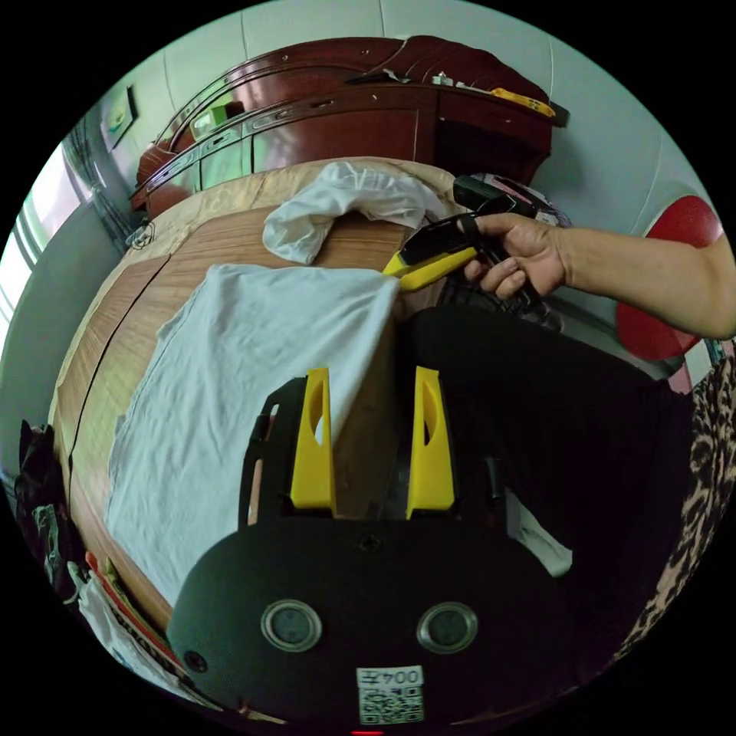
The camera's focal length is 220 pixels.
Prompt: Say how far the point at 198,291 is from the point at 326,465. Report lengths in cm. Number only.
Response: 46.3

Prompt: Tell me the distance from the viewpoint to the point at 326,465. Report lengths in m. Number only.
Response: 0.070

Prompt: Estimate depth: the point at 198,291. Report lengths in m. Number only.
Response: 0.330

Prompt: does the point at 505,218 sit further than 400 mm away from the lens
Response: no

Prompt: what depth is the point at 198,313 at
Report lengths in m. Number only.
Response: 0.304

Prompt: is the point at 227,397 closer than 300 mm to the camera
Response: yes

